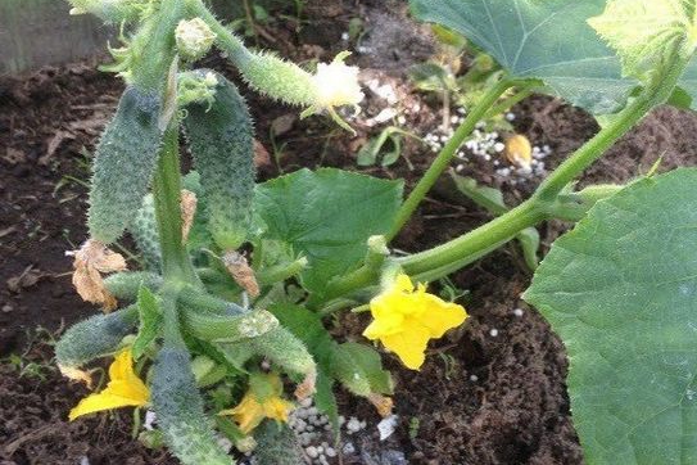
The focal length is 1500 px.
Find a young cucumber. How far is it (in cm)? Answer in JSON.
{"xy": [223, 162], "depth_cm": 64.4}
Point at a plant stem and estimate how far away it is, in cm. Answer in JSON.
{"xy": [535, 203], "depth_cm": 68.3}
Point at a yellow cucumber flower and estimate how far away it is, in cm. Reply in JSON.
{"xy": [411, 320], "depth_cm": 63.7}
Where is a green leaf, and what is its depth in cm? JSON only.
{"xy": [327, 217], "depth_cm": 72.7}
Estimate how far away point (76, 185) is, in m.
0.842
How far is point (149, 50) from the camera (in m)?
0.569
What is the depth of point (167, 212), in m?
0.634
